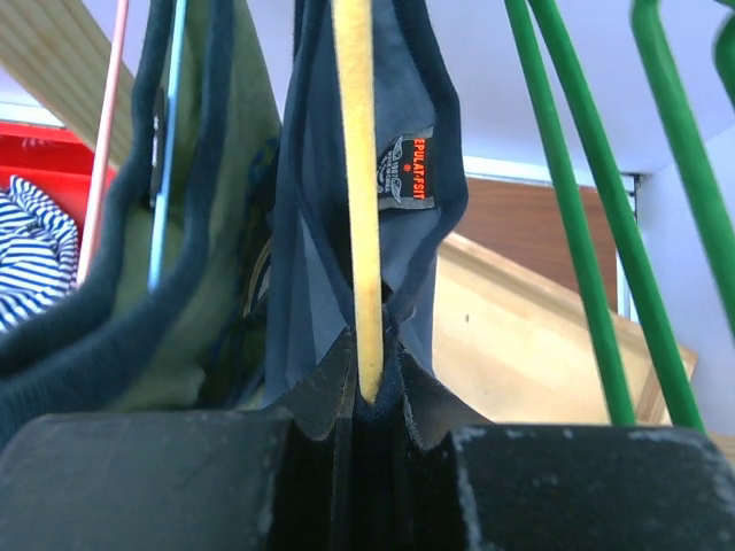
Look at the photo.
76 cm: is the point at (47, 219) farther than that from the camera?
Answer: no
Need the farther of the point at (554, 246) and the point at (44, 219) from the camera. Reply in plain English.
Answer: The point at (554, 246) is the farther one.
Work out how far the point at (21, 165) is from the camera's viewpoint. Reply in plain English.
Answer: Approximately 51.7 cm.
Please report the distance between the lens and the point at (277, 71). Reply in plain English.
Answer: About 48.4 cm.
